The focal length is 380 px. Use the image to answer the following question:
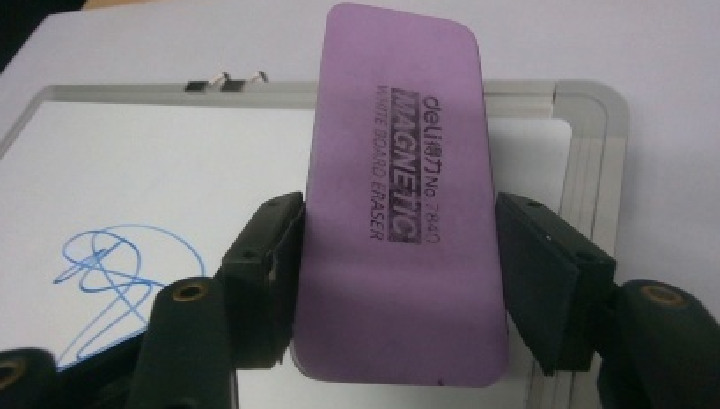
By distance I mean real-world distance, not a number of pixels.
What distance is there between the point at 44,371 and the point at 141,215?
18.5 cm

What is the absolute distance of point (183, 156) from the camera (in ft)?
0.741

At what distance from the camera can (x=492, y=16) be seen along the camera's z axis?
0.643 feet

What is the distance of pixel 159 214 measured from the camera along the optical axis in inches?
8.37

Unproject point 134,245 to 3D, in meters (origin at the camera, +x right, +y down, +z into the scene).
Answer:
(-0.124, 0.023, 0.209)

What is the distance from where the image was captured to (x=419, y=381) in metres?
0.082

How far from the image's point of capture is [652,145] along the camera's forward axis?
139 mm

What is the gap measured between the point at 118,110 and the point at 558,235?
1.008 feet

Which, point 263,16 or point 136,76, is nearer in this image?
point 263,16

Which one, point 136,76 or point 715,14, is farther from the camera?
point 136,76

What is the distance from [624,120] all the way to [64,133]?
1.201 feet

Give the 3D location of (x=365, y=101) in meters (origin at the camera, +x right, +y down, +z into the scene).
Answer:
(0.002, -0.028, 0.106)

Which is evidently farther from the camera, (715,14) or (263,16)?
(263,16)

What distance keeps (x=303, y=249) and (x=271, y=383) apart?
8.4 cm

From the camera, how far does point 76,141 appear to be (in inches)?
11.21

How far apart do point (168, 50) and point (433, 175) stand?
30.5 centimetres

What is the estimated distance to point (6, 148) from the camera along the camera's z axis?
0.325 meters

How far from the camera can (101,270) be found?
0.692ft

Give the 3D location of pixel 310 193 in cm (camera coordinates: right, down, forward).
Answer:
(-1.2, -0.3, 9.4)

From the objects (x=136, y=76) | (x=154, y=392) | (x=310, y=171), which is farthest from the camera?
(x=136, y=76)

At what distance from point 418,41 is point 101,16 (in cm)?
44.0

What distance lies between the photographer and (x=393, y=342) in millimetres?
84

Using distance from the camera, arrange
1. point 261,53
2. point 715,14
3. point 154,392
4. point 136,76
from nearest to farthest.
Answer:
point 154,392 → point 715,14 → point 261,53 → point 136,76
